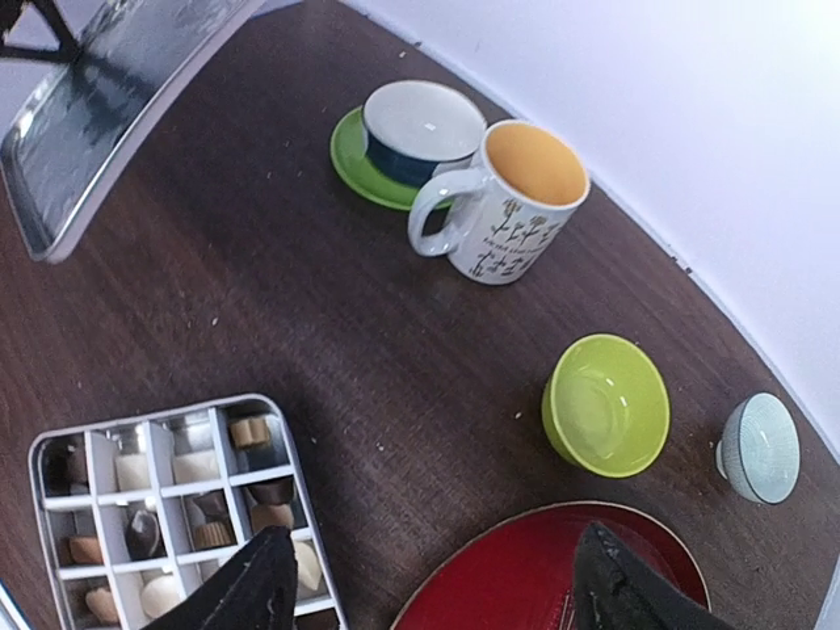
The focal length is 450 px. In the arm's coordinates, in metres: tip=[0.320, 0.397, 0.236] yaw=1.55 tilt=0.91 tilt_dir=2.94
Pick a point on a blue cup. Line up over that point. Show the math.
Blue cup: at (424, 127)
Where the gripper would land: (362, 533)
Gap right in the image: about 0.032 m
Gap up in the image: about 0.325 m
Image right, in the arm's axes = (cos(yaw), sin(yaw)) = (cos(1.55), sin(1.55)) = (0.021, 1.000)
Image up, in the arm's axes = (-sin(yaw), cos(yaw)) = (-1.000, 0.021)
Move = gap right * image right + gap up * image up = 0.032 * (0.021, 1.000) + 0.325 * (-1.000, 0.021) = (-0.324, 0.039) m
Goal = tip + move = (0.320, 0.397) + (-0.324, 0.039) = (-0.004, 0.436) m
Distance to move = sqrt((-0.324)^2 + 0.039^2) = 0.326 m
Lined up already (within 0.02 m)? 0.326 >= 0.02, so no
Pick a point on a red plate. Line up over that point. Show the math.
Red plate: at (508, 580)
Where the gripper would land: (362, 533)
Gap right in the image: about 0.106 m
Gap up in the image: about -0.039 m
Image right, in the arm's axes = (cos(yaw), sin(yaw)) = (cos(1.55), sin(1.55)) = (0.021, 1.000)
Image up, in the arm's axes = (-sin(yaw), cos(yaw)) = (-1.000, 0.021)
Move = gap right * image right + gap up * image up = 0.106 * (0.021, 1.000) + (-0.039) * (-1.000, 0.021) = (0.041, 0.105) m
Goal = tip + move = (0.320, 0.397) + (0.041, 0.105) = (0.361, 0.502) m
Distance to move = sqrt(0.041^2 + 0.105^2) = 0.113 m
Lined up already (within 0.02 m)? 0.113 >= 0.02, so no
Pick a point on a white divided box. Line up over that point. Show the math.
White divided box: at (97, 511)
Where the gripper would land: (362, 533)
Gap right in the image: about -0.164 m
Gap up in the image: about -0.006 m (measured parallel to the ground, though from here the point appears above the landing spot)
Image right, in the arm's axes = (cos(yaw), sin(yaw)) = (cos(1.55), sin(1.55)) = (0.021, 1.000)
Image up, in the arm's axes = (-sin(yaw), cos(yaw)) = (-1.000, 0.021)
Move = gap right * image right + gap up * image up = -0.164 * (0.021, 1.000) + (-0.006) * (-1.000, 0.021) = (0.003, -0.164) m
Goal = tip + move = (0.320, 0.397) + (0.003, -0.164) = (0.323, 0.233) m
Distance to move = sqrt(0.003^2 + (-0.164)^2) = 0.164 m
Lined up already (within 0.02 m)? 0.164 >= 0.02, so no
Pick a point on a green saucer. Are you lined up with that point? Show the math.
Green saucer: at (351, 164)
Where the gripper would land: (362, 533)
Gap right in the image: about -0.028 m
Gap up in the image: about 0.308 m
Image right, in the arm's axes = (cos(yaw), sin(yaw)) = (cos(1.55), sin(1.55)) = (0.021, 1.000)
Image up, in the arm's axes = (-sin(yaw), cos(yaw)) = (-1.000, 0.021)
Move = gap right * image right + gap up * image up = -0.028 * (0.021, 1.000) + 0.308 * (-1.000, 0.021) = (-0.309, -0.022) m
Goal = tip + move = (0.320, 0.397) + (-0.309, -0.022) = (0.011, 0.375) m
Distance to move = sqrt((-0.309)^2 + (-0.022)^2) = 0.310 m
Lined up (within 0.02 m)? 0.310 >= 0.02, so no
